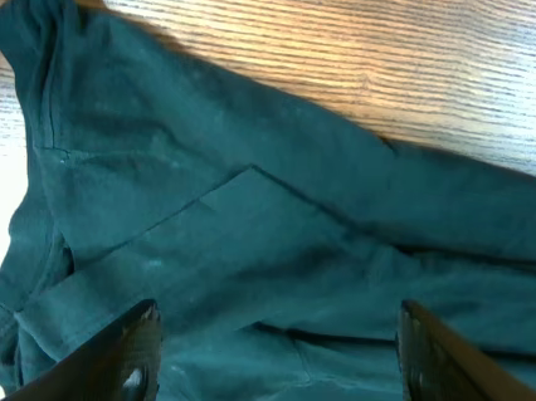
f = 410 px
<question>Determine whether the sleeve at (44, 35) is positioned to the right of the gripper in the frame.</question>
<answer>nope</answer>
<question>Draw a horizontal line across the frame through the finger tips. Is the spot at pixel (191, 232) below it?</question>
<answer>Nope.</answer>
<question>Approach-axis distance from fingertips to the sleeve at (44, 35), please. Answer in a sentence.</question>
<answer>The along-axis distance from the fingertips to the sleeve at (44, 35) works out to 3.6 inches.</answer>
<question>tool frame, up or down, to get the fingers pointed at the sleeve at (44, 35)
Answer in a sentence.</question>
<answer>For pointing at the sleeve at (44, 35), the required vertical shift in the gripper frame is up.</answer>
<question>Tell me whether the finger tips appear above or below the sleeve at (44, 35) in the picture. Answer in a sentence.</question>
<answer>In the picture, the finger tips are below the sleeve at (44, 35).</answer>
